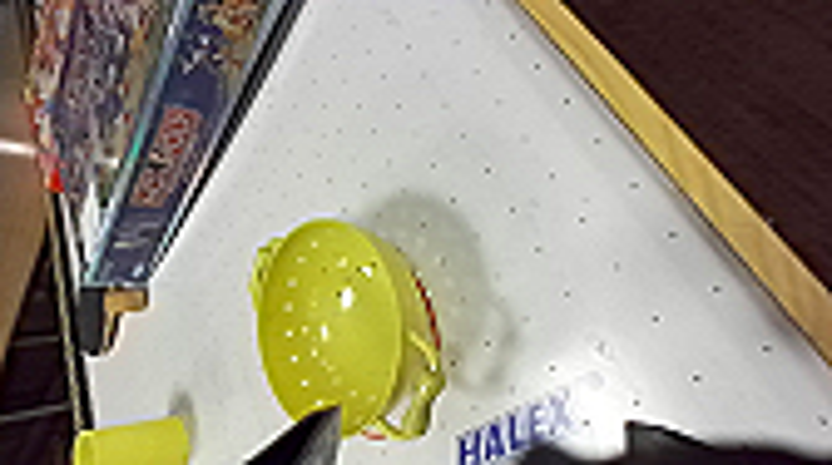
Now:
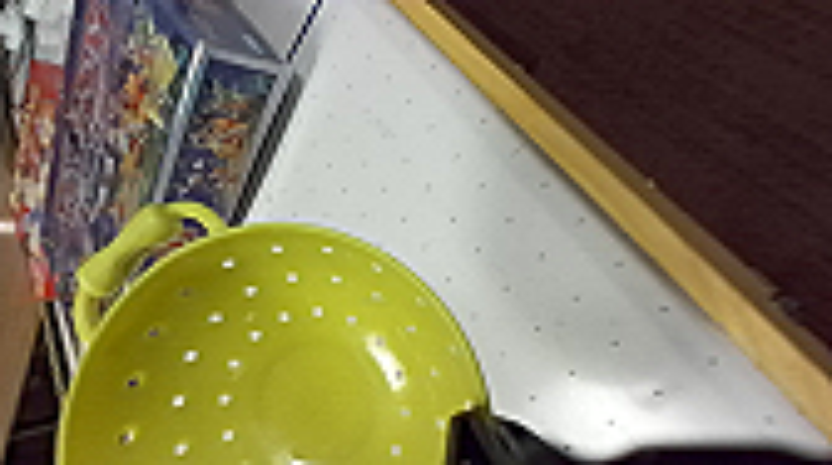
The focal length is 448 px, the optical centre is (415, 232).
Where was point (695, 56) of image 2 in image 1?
[729, 31]
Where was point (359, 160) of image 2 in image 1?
[362, 49]
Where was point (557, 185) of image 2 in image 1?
[549, 64]
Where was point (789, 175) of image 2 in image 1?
[805, 162]
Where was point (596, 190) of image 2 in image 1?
[585, 59]
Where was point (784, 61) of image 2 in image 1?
[820, 43]
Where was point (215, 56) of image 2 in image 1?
out of view
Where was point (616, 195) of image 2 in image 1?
[603, 63]
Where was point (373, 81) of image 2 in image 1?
out of view
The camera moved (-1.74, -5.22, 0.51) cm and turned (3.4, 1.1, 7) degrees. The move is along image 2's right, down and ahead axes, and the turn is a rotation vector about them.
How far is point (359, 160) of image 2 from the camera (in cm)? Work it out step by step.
Same point in image 1: (362, 49)
Lens distortion: small
Corrected for the turn = (362, 49) rotated by (-3.4, -1.1, -7) degrees = (335, 87)
Shift in y = 87 - 160 = -73 px
Pixels from centre = 87 - 232 = -145 px
Depth = (focal length * move down - pixels from centre * move ahead) / shift = (448 * (-5.22) - (-145) * 0.51) / (-73) = (-2338.56 - (-73.95)) / (-73) = -2264.61 / (-73) = 31.0 cm
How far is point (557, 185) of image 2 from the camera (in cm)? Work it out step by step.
Same point in image 1: (549, 64)
Lens distortion: small
Corrected for the turn = (549, 64) rotated by (-3.4, -1.1, -7) degrees = (518, 80)
Shift in y = 80 - 185 = -105 px
Pixels from centre = 80 - 232 = -152 px
Depth = (focal length * move down - pixels from centre * move ahead) / shift = (448 * (-5.22) - (-152) * 0.51) / (-105) = (-2338.56 - (-77.52)) / (-105) = -2261.04 / (-105) = 21.5 cm
